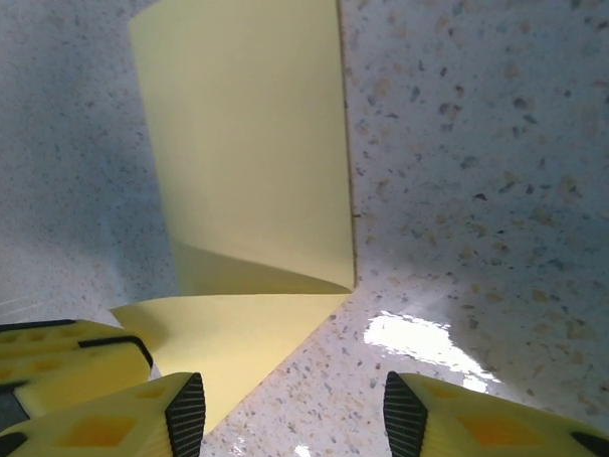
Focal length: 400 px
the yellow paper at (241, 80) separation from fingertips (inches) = 3.8
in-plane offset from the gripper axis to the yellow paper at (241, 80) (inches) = 0.7 to the left, 2.5 up
